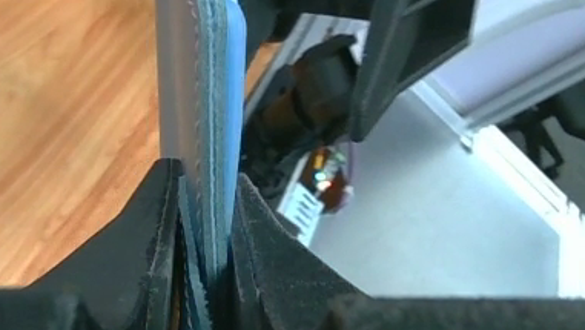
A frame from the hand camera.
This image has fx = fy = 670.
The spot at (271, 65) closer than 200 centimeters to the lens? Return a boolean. True
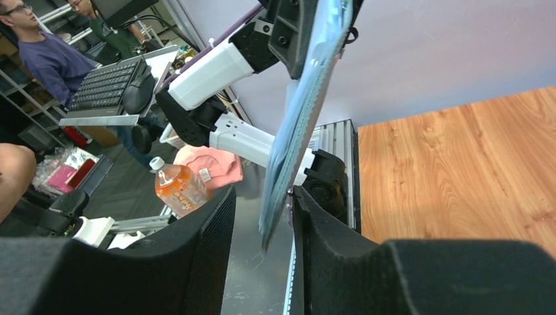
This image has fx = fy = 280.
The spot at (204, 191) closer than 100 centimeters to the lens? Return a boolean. True
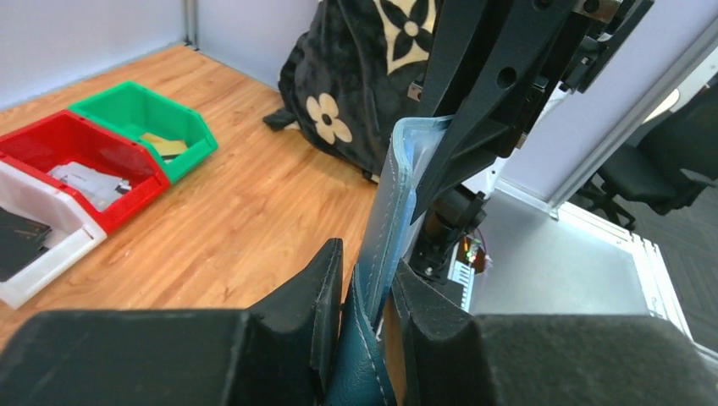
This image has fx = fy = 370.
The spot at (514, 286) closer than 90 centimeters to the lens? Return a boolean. True
